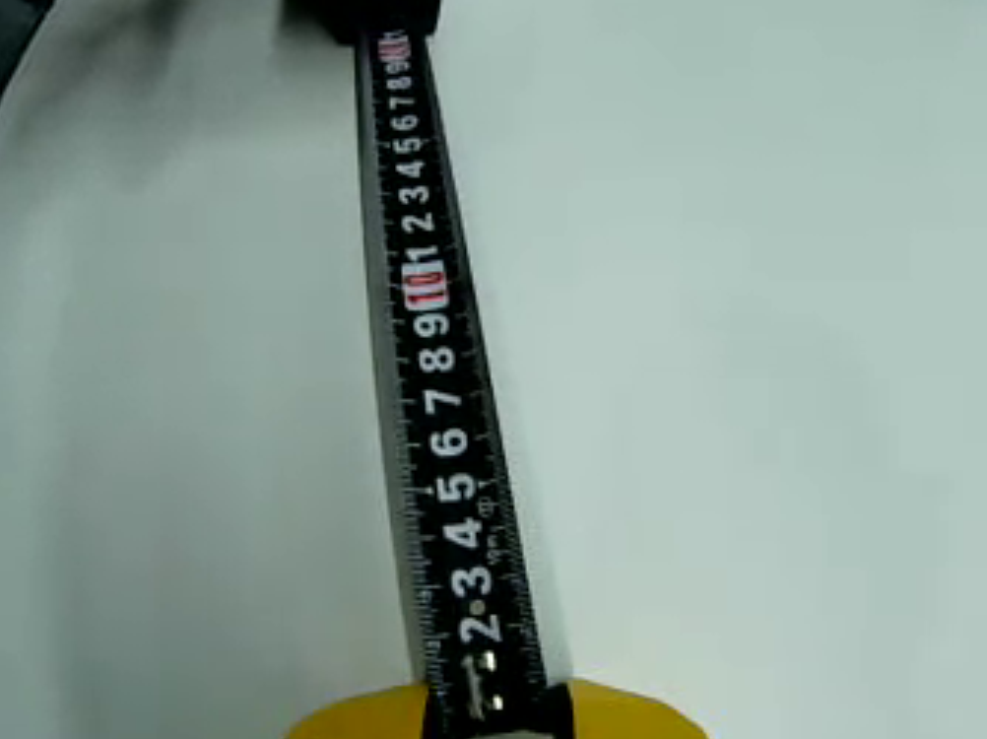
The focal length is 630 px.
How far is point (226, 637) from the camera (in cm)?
12.9
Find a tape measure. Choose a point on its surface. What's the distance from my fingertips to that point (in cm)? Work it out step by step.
Where the fingertips would meet: at (515, 658), depth ≈ 12.5 cm
Tape measure: at (462, 554), depth ≈ 11.7 cm
Ahead = object depth − fingertip depth = 11.7 − 12.5 = -0.8 cm
Right of the fingertips ≈ -1.1 cm
Down from the fingertips ≈ -2.7 cm
Distance = √(ahead² + right² + down²) = √((-0.8)² + (-1.1)² + (-2.7)²) = 3.0 cm
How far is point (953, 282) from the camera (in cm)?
16.5
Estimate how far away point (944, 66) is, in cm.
20.5
